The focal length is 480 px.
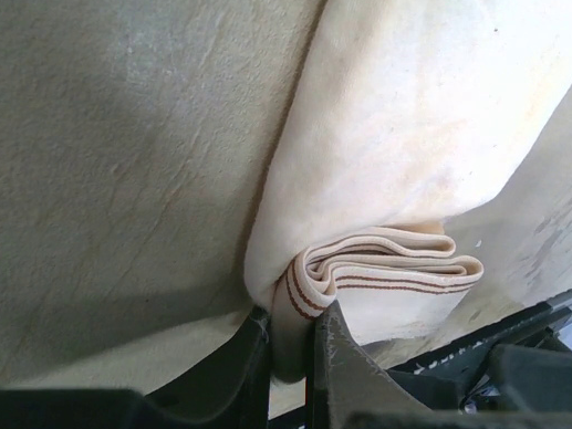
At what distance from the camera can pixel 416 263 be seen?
0.150 meters

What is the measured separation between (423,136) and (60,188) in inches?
3.36

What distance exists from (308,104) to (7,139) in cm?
5.8

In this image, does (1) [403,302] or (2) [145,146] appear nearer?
(2) [145,146]

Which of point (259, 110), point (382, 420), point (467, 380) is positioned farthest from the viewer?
point (467, 380)

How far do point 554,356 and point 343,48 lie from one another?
12.0cm

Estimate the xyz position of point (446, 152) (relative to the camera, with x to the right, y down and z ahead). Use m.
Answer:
(0.046, -0.018, 0.133)

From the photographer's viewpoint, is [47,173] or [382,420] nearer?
[382,420]

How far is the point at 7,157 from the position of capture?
85 millimetres

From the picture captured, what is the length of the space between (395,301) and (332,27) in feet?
0.300

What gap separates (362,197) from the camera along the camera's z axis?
124 mm

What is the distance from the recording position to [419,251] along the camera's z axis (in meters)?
0.149

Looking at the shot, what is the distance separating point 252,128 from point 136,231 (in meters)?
0.035

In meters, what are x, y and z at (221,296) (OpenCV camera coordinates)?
(-0.019, 0.025, 0.144)

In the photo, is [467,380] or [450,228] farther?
[467,380]

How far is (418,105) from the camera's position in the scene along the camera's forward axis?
11.5cm

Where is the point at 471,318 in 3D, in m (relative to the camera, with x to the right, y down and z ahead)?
(0.135, 0.076, 0.331)

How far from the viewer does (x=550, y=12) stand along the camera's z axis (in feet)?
0.418

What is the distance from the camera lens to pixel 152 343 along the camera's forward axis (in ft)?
0.453

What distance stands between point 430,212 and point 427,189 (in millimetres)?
11

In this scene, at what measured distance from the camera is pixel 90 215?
101mm

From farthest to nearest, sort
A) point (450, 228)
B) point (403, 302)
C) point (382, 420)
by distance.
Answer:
point (450, 228) > point (403, 302) > point (382, 420)

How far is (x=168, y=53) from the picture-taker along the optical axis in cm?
8.9
